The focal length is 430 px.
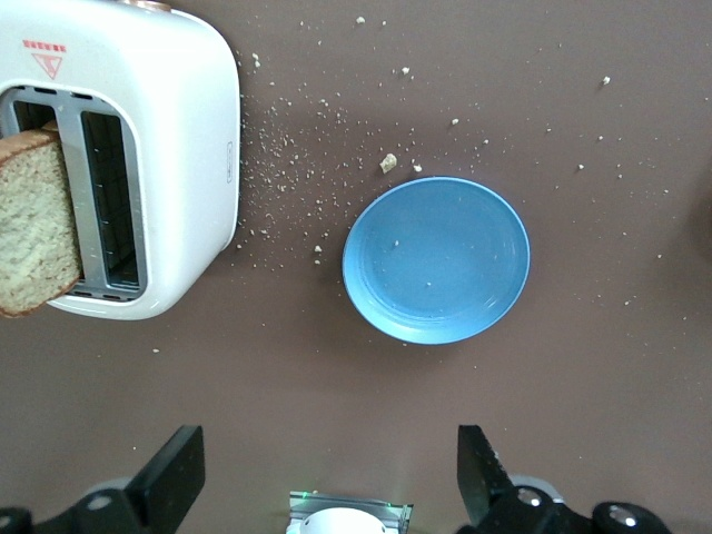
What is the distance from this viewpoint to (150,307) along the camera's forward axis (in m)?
0.331

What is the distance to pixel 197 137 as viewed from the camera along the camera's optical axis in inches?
12.41

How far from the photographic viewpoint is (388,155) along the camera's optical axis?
16.95 inches

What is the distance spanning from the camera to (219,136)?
1.184 feet

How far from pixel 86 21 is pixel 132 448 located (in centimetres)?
59.6

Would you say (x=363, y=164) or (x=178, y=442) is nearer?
(x=178, y=442)

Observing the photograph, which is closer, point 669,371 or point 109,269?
point 109,269

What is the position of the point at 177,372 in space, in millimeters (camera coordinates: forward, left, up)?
(568, 241, -133)

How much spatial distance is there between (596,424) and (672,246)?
0.268 meters

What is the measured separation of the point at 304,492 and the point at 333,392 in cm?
21.5

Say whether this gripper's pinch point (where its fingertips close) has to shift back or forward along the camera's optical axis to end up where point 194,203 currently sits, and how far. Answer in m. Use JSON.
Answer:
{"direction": "forward", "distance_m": 0.165}

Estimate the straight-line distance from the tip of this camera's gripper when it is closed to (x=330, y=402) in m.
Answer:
0.435

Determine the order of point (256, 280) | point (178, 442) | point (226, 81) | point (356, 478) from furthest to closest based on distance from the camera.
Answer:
point (356, 478), point (256, 280), point (226, 81), point (178, 442)

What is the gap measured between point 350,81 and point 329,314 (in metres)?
0.259

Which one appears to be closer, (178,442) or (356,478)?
(178,442)

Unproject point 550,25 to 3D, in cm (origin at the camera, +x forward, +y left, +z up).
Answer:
(37.4, -16.7, 21.6)

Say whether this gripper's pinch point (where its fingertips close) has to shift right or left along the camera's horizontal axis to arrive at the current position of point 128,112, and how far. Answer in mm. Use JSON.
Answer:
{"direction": "left", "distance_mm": 133}

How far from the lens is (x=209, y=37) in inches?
13.70

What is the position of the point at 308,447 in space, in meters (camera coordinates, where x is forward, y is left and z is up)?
(0.626, 0.074, -0.256)

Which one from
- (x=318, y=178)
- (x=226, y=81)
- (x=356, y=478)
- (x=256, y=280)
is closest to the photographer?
(x=226, y=81)

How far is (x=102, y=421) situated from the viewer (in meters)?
0.614

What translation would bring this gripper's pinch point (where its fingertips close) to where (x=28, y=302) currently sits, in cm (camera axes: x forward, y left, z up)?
(11.7, 20.8, 4.2)

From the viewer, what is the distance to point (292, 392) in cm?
57.8

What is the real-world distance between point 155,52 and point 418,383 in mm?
459

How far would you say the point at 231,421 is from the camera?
0.606 metres

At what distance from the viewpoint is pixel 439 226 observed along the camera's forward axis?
457mm

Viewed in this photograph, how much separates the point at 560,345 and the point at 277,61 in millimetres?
451
